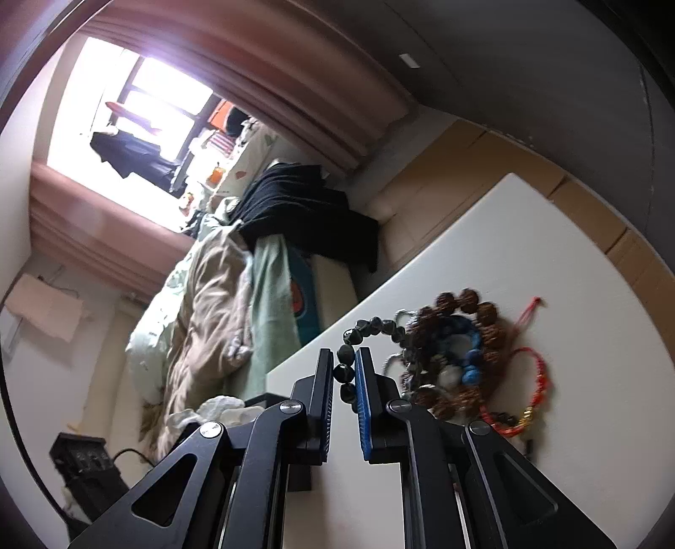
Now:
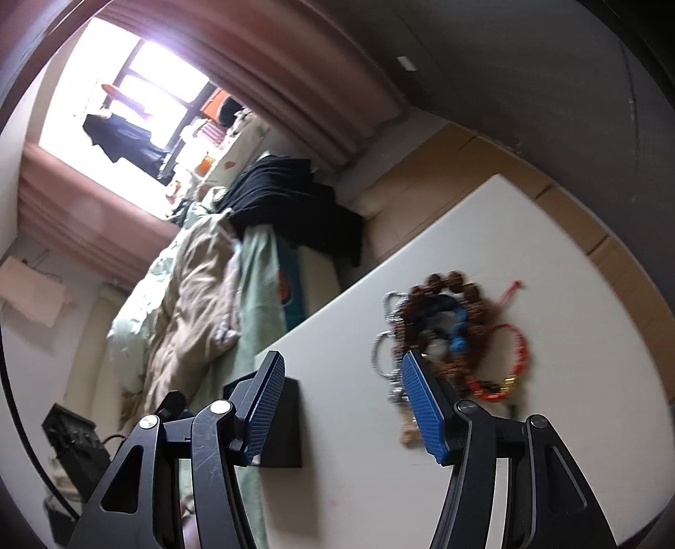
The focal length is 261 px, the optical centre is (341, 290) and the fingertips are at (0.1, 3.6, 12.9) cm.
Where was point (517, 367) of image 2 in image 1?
[537, 398]
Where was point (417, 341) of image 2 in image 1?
[428, 367]
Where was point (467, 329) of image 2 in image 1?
[482, 355]
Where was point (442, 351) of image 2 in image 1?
[454, 379]
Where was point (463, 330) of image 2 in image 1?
[477, 357]
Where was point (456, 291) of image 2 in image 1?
[469, 312]
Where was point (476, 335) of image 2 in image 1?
[492, 362]
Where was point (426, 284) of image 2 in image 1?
[436, 305]
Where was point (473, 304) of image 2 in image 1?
[488, 327]
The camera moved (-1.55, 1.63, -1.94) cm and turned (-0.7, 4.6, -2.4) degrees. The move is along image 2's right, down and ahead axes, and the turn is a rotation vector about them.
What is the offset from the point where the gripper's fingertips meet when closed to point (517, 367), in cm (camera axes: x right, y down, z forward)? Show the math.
Same point in image 1: (537, 398)
Lens distortion: too large to triangulate
Depth by eye ≈ 15.0 cm
Right of the camera ≈ 12.7 cm
Down from the camera ≈ 5.5 cm
From the fingertips = (right, down, depth) − fingertips = (12.7, 5.5, 15.0) − (0.1, 3.6, 12.9) = (12.6, 1.9, 2.1) cm
Would the fingertips close on that exact spot? no
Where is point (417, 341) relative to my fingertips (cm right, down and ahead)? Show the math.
Same point in image 1: (428, 367)
Lens distortion: too large to triangulate
Depth by eye ≈ 20.9 cm
Right of the camera ≈ 6.4 cm
Down from the camera ≈ 4.3 cm
From the fingertips = (right, down, depth) − fingertips = (6.4, 4.3, 20.9) − (0.1, 3.6, 12.9) = (6.3, 0.7, 8.0) cm
Would the fingertips close on that exact spot? no
